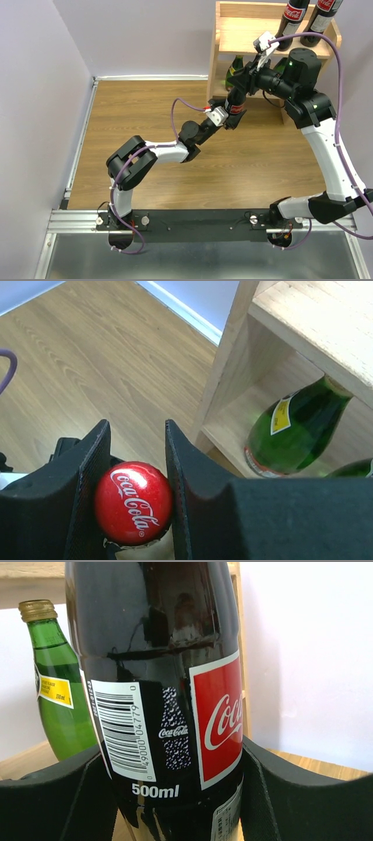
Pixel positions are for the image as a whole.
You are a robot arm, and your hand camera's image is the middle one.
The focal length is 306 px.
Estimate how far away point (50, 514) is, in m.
0.054
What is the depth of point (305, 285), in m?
0.224
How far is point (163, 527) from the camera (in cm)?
10.1
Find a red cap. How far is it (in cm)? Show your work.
Position in the image: (132, 502)
Edge pixels: (133, 462), (133, 546)
Span in the image = 546 - 462 = 84 px
Actual span ~ 2.7 cm
Distance from the camera = focal length * actual span / span in the image = 306 * 2.7 / 84 = 9.8 cm
